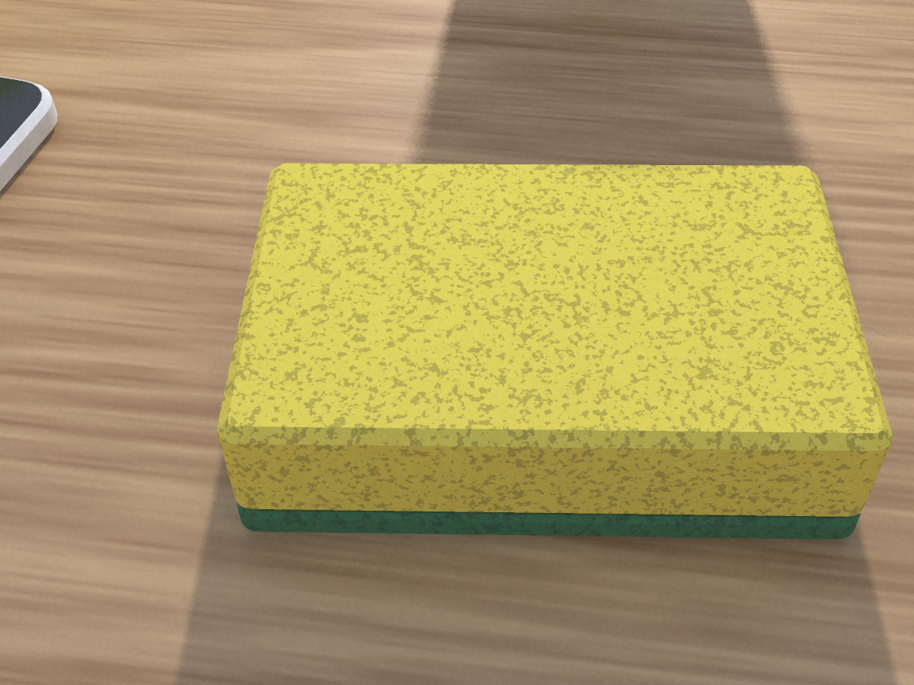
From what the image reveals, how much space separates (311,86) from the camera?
0.298m

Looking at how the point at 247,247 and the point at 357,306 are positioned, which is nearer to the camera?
the point at 357,306

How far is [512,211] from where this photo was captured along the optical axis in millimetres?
222

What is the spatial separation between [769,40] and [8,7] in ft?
0.686

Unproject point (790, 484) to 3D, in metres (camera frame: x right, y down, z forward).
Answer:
(0.055, 0.023, 0.192)

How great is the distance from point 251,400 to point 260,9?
168mm

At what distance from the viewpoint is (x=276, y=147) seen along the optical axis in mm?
282

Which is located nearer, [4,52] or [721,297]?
[721,297]

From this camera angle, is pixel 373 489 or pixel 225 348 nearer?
pixel 373 489

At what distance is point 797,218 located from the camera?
8.63 inches

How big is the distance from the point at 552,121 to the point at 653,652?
143mm

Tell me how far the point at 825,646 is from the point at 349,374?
9.0cm

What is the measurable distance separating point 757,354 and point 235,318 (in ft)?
0.353

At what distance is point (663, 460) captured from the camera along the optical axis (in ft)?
0.616

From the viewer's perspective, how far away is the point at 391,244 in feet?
0.708

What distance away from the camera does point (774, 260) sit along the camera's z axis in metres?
0.212

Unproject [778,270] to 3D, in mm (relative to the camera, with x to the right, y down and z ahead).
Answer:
(58, -13, 210)

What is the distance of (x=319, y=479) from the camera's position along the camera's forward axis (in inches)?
7.65

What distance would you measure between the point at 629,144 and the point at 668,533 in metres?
0.112

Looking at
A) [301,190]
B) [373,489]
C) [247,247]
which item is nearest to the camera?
[373,489]

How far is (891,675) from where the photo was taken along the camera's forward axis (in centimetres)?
18.7

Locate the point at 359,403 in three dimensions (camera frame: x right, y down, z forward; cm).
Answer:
(-1.6, 1.0, 19.0)

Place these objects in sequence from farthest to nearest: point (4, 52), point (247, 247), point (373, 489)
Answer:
point (4, 52) > point (247, 247) > point (373, 489)
